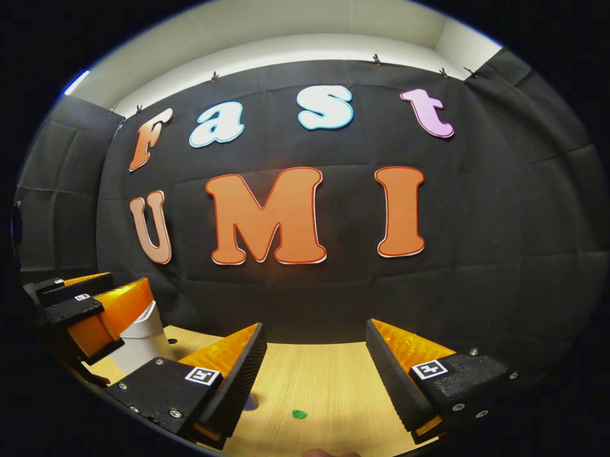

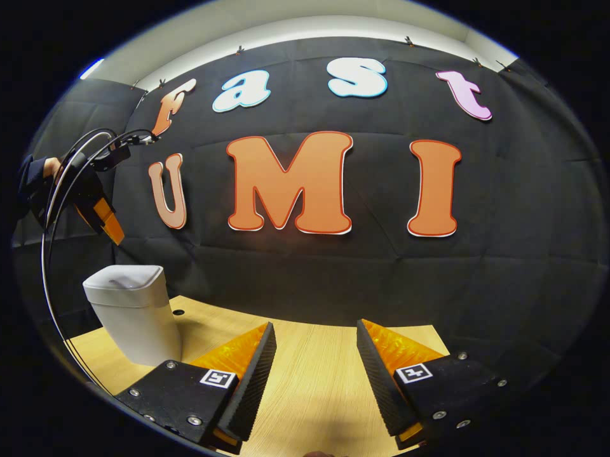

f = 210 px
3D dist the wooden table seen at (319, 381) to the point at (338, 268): 32.4 centimetres.
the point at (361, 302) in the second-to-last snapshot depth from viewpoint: 53.2 centimetres.
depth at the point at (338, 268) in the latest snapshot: 50.5 centimetres.
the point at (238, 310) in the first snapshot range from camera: 57.8 centimetres.
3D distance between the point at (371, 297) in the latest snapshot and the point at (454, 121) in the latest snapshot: 62.3 centimetres.
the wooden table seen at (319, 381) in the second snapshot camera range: 31.6 centimetres.
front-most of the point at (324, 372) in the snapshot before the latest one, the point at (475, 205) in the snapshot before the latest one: The point at (324, 372) in the snapshot before the latest one.
